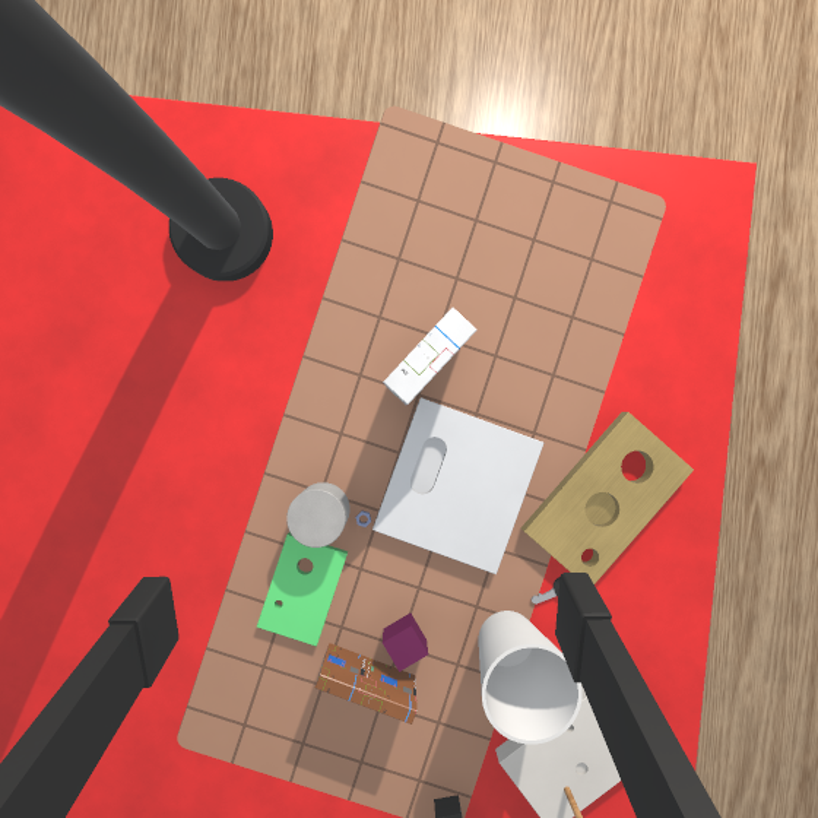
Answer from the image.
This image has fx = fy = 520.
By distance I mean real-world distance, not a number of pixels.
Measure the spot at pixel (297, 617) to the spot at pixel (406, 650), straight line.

about 0.106 metres

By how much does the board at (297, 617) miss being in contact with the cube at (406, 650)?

about 0.054 metres

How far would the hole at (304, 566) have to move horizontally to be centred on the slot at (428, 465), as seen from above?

about 0.148 metres

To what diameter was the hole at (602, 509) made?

about 0.032 metres

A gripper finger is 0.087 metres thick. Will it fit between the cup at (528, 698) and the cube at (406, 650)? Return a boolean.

false

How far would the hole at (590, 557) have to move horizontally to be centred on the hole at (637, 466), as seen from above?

about 0.094 metres

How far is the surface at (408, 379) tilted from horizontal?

about 0 degrees

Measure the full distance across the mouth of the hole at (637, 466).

about 0.030 metres

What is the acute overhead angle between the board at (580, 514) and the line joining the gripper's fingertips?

about 48 degrees

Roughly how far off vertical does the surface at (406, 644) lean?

about 90 degrees

